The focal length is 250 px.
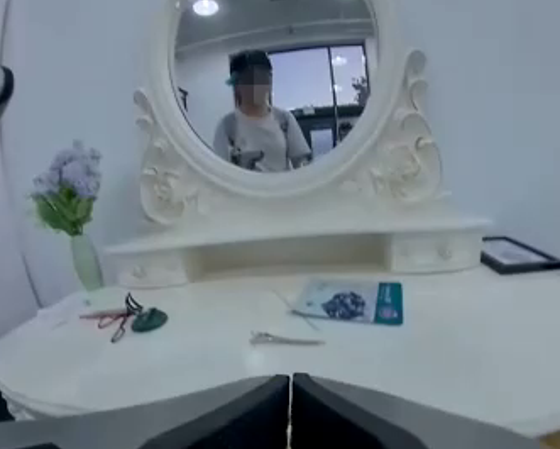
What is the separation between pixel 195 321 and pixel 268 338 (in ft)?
0.400

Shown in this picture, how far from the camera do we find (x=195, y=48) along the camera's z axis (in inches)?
20.15

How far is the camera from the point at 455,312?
263 millimetres

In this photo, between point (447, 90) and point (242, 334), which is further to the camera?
point (447, 90)

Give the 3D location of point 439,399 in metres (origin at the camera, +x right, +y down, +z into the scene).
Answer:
(0.126, 0.137, 0.153)

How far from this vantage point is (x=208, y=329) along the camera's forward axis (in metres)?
0.309

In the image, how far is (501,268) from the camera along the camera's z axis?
0.337 m

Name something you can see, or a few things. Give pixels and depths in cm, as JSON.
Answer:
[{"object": "blue packet", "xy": [347, 305], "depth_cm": 32.0}]

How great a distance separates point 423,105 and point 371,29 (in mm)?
199

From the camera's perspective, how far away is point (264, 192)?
0.513m

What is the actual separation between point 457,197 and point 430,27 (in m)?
0.361

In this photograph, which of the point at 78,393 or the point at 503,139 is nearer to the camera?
the point at 78,393

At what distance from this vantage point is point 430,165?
0.454 m

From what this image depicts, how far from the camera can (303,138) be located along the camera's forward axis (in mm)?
525

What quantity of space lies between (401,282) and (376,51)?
1.491 ft

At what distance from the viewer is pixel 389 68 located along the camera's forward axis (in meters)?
0.432

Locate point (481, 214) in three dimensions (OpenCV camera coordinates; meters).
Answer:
(0.435, -0.031, 0.462)

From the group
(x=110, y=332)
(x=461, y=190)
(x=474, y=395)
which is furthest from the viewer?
(x=461, y=190)
